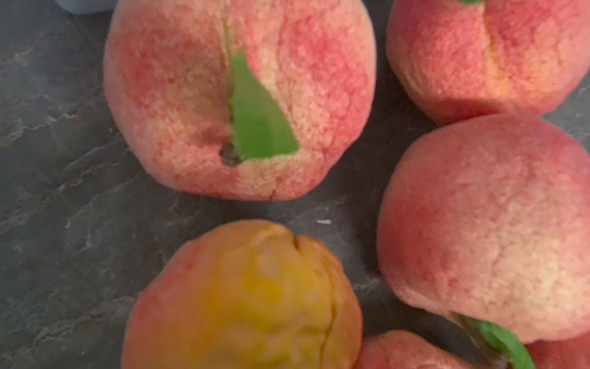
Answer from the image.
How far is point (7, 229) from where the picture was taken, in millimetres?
Somewhere near 128mm.

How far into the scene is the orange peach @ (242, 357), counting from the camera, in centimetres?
It's 8.8cm away.

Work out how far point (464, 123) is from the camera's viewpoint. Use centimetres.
That's 13.5cm.

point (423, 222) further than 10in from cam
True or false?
false

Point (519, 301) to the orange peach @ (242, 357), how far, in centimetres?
My estimate is 7.3cm.

